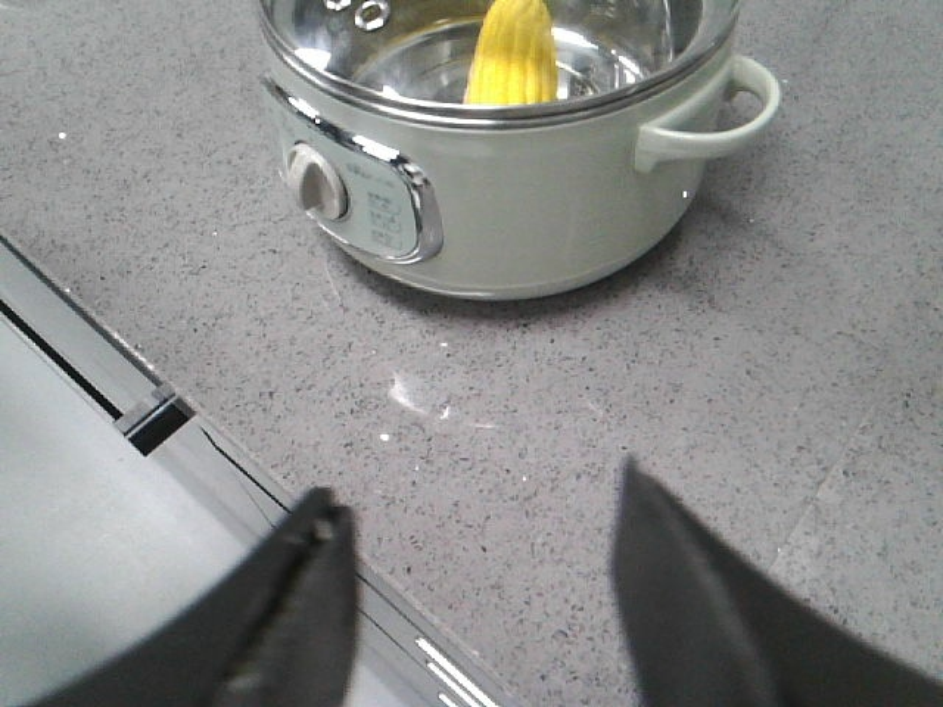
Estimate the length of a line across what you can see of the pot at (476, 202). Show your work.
Real size ≈ 21.4 cm
Edge pixels: (280, 149), (737, 149)
Size in pixels = 737 − 280 = 457 px
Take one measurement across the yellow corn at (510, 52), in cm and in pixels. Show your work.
Real size ≈ 4.4 cm
Edge pixels: (475, 52), (554, 52)
Size in pixels = 554 − 475 = 79 px
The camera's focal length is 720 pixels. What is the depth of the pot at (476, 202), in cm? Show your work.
Distance = focal length × real size / size in pixels = 720 × 21.4 / 457 = 33.7 cm
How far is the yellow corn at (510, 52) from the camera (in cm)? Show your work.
Distance = focal length × real size / size in pixels = 720 × 4.4 / 79 = 40.1 cm
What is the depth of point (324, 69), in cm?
31.5
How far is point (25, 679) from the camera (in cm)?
103.7
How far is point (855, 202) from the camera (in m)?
0.449
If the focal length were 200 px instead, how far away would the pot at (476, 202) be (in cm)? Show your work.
Distance = focal length × real size / size in pixels = 200 × 21.4 / 457 = 9.4 cm
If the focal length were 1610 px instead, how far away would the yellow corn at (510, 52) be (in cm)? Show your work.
Distance = focal length × real size / size in pixels = 1610 × 4.4 / 79 = 89.7 cm
